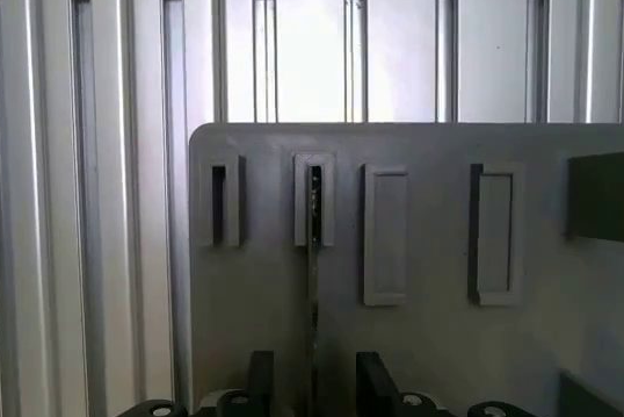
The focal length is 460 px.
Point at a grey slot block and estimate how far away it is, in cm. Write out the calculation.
Location: (386, 184)
Endpoints: (385, 167), (385, 304)
Apparent size = 304 − 167 = 137 px
Physical size ≈ 5.6 cm
Depth = focal length × physical size ÷ apparent size = 460 × 5.6 ÷ 137 = 18.8 cm
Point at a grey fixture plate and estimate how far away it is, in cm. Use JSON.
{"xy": [579, 317], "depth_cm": 19.6}
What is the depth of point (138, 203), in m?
0.203
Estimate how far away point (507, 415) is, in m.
0.099
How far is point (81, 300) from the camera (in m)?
0.205
